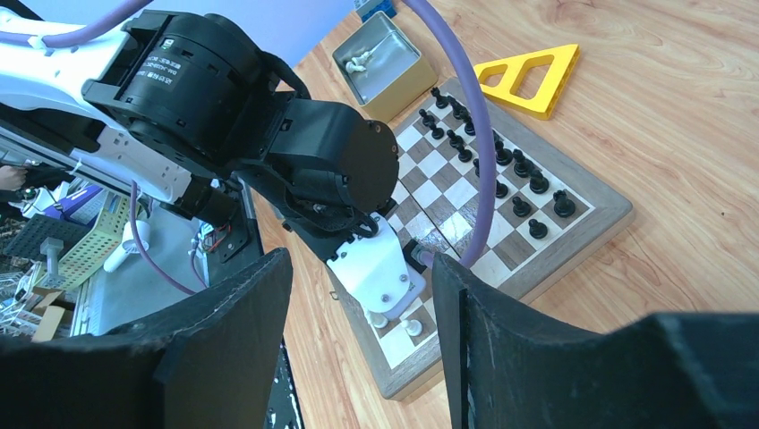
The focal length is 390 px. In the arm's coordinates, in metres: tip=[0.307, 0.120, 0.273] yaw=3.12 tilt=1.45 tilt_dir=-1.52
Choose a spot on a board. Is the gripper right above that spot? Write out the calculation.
Board: pixel (523, 263)
Spot straight below the gripper: (520, 365)
Error right in the image ≈ 0.024 m
Error up in the image ≈ 0.083 m
Image right, in the arm's axes = (cos(yaw), sin(yaw)) = (cos(3.12), sin(3.12)) = (-1.000, 0.022)
Image up, in the arm's axes = (-sin(yaw), cos(yaw)) = (-0.022, -1.000)
Move = error right × image right + error up × image up = 0.024 × (-1.000, 0.022) + 0.083 × (-0.022, -1.000) = (-0.026, -0.082) m
Goal = tip + move = (0.307, 0.120) + (-0.026, -0.082) = (0.281, 0.038) m
Distance to move = √((-0.026)² + (-0.082)²) = 0.086 m
Lined up (within 0.02 m)? 0.086 ≥ 0.02, so no
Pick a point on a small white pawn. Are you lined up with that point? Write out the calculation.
Small white pawn: pixel (412, 325)
Spot straight below the gripper: (520, 365)
Error right in the image ≈ -0.088 m
Error up in the image ≈ 0.040 m
Image right, in the arm's axes = (cos(yaw), sin(yaw)) = (cos(3.12), sin(3.12)) = (-1.000, 0.022)
Image up, in the arm's axes = (-sin(yaw), cos(yaw)) = (-0.022, -1.000)
Move = error right × image right + error up × image up = -0.088 × (-1.000, 0.022) + 0.040 × (-0.022, -1.000) = (0.087, -0.042) m
Goal = tip + move = (0.307, 0.120) + (0.087, -0.042) = (0.394, 0.078) m
Distance to move = √(0.087² + (-0.042)²) = 0.097 m
Lined up (within 0.02 m)? 0.097 ≥ 0.02, so no
